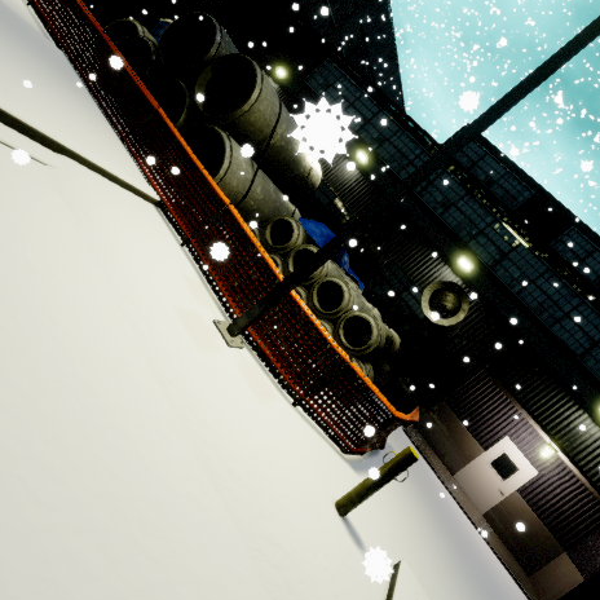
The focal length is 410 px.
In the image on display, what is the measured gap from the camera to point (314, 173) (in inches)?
569

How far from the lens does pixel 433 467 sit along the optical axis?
1381cm

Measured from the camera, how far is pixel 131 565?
297cm

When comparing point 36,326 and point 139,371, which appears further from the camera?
point 139,371

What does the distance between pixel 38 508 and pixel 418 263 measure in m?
14.1

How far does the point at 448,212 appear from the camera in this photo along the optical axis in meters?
15.2

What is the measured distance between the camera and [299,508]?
16.6 feet

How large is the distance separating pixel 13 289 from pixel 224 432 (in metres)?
2.54

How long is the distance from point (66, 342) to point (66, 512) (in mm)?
1532

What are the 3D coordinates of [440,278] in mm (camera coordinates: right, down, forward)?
(5107, -847, 14847)

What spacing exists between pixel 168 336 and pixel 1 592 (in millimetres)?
3081

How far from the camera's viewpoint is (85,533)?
9.37 ft

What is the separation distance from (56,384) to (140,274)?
2.44 metres

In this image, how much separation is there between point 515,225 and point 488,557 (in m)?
10.2

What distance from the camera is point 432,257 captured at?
15.0 meters

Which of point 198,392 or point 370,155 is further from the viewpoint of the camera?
point 370,155

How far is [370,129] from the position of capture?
16691mm

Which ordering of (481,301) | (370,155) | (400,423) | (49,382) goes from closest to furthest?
(49,382), (400,423), (481,301), (370,155)

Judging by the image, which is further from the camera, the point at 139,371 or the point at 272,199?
the point at 272,199

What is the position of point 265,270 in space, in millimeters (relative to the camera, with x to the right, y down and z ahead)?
(-583, -544, 7182)

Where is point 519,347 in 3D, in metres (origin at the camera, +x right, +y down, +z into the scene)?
(7.30, 1.49, 13.74)

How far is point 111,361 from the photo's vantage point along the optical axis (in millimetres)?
4184

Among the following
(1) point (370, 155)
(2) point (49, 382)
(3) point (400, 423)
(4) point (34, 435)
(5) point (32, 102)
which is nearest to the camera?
(4) point (34, 435)
